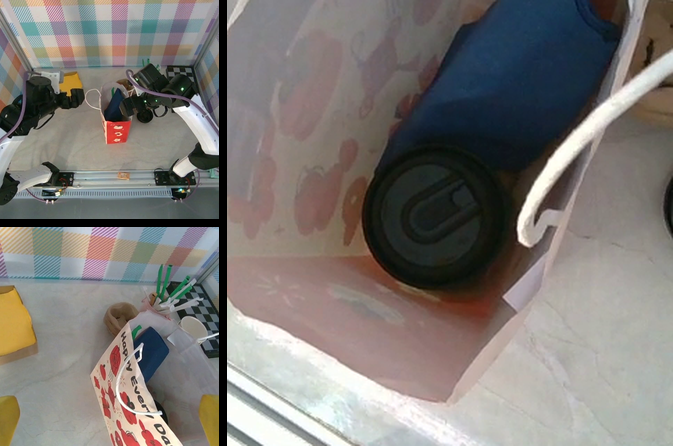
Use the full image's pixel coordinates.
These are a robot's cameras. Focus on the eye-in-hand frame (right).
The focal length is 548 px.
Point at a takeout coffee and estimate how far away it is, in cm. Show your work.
Position in the image: (437, 216)
Endpoints: (397, 280), (472, 156)
Size in the image = √((472 - 397)² + (280 - 156)²) = 145 px
Physical size ≈ 8.5 cm
Depth = focal length × physical size / size in the image = 548 × 8.5 / 145 = 32.1 cm
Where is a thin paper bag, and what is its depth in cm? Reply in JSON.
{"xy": [298, 84], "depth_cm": 24.9}
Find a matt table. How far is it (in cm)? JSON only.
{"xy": [645, 347], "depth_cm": 42.0}
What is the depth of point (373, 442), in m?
0.44
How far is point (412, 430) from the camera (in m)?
0.43
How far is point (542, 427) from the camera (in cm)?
42.4
